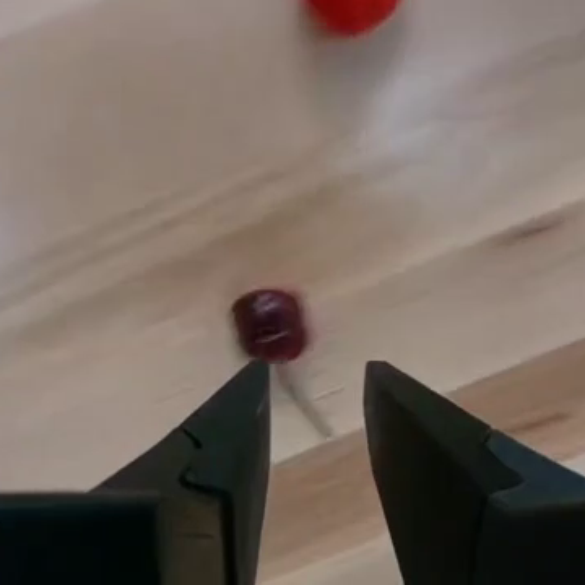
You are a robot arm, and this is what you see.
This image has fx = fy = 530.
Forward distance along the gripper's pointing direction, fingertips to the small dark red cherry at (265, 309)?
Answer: 32 mm
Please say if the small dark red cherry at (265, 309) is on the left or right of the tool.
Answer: Left
